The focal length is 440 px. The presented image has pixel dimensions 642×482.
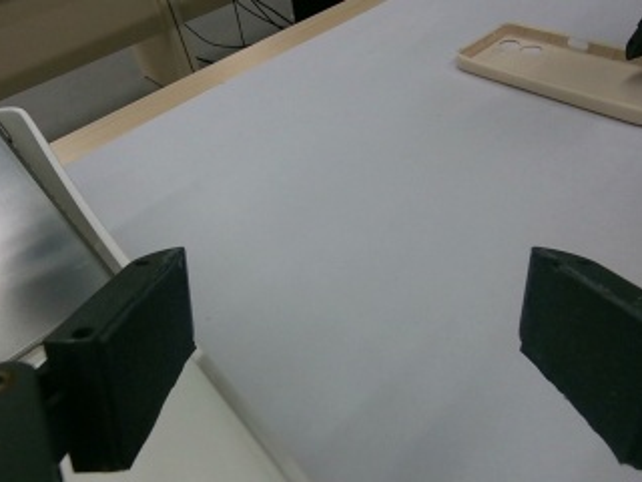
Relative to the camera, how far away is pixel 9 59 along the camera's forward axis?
132.9 centimetres

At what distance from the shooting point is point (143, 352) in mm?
76

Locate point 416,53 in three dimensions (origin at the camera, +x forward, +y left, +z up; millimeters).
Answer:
(410, -90, 177)

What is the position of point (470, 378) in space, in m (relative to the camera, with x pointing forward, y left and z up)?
(0.189, -0.065, -0.060)

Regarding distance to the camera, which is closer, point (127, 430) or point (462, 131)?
point (127, 430)

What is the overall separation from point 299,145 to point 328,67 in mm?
129

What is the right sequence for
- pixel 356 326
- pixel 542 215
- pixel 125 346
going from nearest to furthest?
pixel 125 346 < pixel 356 326 < pixel 542 215

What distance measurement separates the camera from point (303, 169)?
12.21 inches

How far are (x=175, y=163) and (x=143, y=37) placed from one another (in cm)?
147.8

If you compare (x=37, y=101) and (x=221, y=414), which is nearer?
(x=221, y=414)

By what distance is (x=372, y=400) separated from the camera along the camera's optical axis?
188 mm

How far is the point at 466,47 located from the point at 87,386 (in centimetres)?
40.6

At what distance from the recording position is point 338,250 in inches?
9.92

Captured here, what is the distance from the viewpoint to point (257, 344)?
0.215 metres

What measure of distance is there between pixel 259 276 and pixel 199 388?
70 millimetres

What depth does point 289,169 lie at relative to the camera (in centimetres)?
31.2

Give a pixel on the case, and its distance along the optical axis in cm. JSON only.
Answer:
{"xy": [590, 77], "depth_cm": 33.7}

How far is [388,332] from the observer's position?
0.691 feet
